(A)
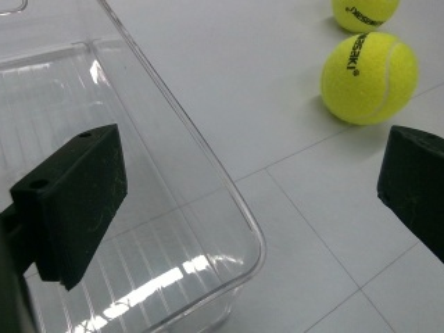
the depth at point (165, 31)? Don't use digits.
Eleven inches.

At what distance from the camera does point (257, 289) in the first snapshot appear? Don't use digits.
Six inches.

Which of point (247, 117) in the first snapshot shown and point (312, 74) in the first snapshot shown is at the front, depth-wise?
Point (247, 117) in the first snapshot shown.

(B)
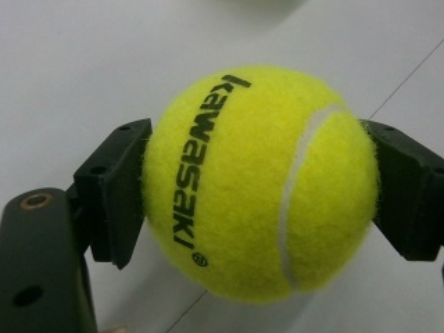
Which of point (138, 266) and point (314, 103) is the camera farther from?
Point (138, 266).

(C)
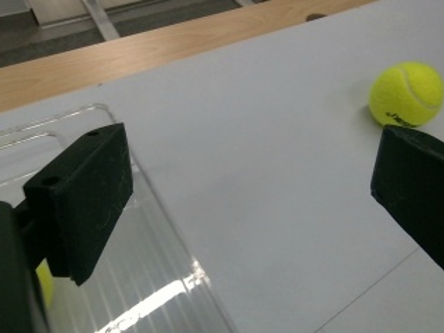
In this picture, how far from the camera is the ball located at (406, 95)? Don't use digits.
Eleven inches.

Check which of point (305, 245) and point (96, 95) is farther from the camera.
Point (96, 95).

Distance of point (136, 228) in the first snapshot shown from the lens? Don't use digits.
Seven inches.

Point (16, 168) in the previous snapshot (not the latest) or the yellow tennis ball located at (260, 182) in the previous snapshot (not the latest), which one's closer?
The yellow tennis ball located at (260, 182) in the previous snapshot (not the latest).

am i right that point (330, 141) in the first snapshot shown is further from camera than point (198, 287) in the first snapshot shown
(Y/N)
Y.

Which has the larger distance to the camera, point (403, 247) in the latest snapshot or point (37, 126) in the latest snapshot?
Point (37, 126) in the latest snapshot.

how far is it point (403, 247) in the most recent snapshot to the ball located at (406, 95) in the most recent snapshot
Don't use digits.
Five inches.

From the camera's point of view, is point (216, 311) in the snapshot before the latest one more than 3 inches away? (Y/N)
Y.

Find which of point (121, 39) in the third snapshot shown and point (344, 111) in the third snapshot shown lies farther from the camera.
Point (121, 39) in the third snapshot shown.

